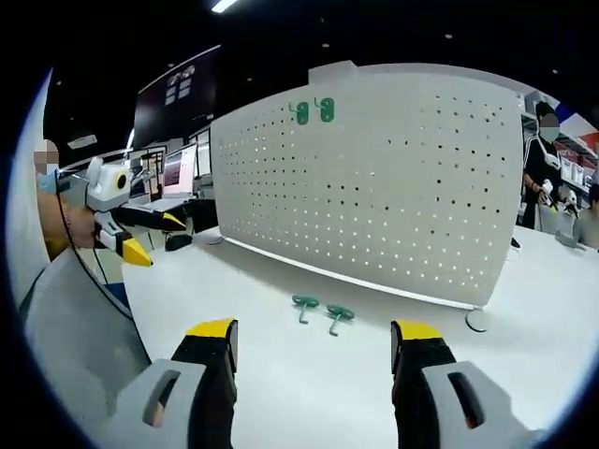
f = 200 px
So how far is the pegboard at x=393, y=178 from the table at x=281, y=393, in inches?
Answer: 12.7 inches
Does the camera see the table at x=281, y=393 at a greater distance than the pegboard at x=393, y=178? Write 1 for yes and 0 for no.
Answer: 0
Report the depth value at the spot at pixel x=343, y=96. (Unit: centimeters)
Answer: 26.9 centimeters
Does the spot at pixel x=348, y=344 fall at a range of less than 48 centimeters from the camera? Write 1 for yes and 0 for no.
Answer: 1
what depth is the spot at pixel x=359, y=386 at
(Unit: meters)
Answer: 0.165 meters
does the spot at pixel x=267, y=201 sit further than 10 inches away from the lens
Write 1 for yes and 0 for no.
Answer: 1
